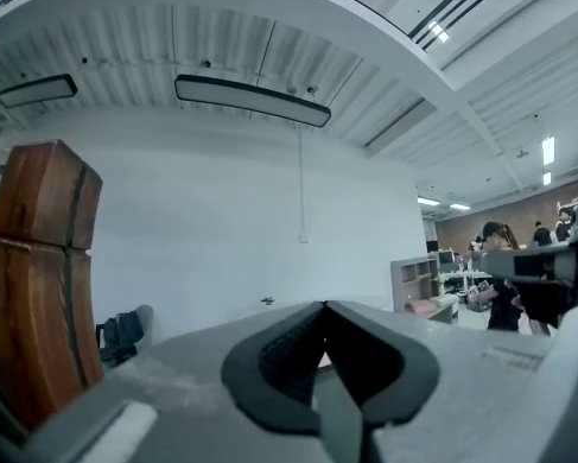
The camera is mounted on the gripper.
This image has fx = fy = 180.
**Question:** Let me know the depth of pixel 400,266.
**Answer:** 1.81 metres

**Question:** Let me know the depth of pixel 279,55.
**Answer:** 0.98 metres

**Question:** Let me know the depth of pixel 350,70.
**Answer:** 1.05 metres

